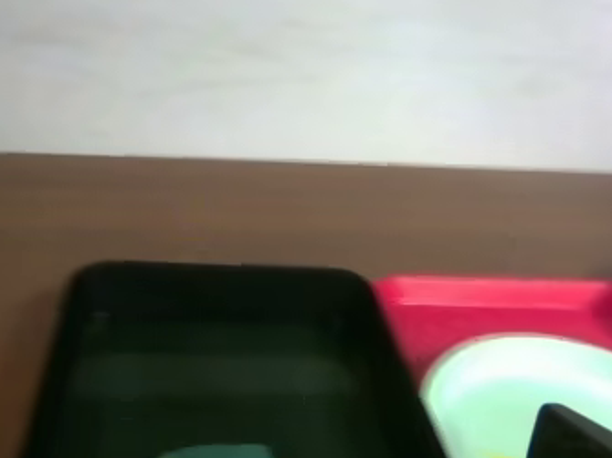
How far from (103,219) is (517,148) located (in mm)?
471

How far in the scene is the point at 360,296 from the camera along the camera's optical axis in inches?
14.94

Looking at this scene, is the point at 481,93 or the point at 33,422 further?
the point at 481,93

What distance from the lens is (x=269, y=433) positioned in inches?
12.30

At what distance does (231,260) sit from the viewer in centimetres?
45.8

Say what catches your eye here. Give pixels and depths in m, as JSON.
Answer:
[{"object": "pale wall", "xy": [243, 11], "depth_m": 0.561}]

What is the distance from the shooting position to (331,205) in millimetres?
567

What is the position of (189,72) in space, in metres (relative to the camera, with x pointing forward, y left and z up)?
(0.577, 0.116, 0.155)

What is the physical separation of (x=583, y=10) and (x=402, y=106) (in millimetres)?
203

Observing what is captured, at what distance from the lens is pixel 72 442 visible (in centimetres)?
28.5

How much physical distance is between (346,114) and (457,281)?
0.842 feet

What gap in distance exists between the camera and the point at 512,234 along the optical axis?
0.565m

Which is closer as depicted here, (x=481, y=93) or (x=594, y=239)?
(x=594, y=239)

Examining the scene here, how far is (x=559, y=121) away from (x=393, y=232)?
0.288 metres

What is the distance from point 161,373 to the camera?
0.336 metres

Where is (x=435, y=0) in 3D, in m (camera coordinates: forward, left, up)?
(0.596, -0.125, 0.223)

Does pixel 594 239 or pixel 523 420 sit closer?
pixel 523 420

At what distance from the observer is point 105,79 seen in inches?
22.15
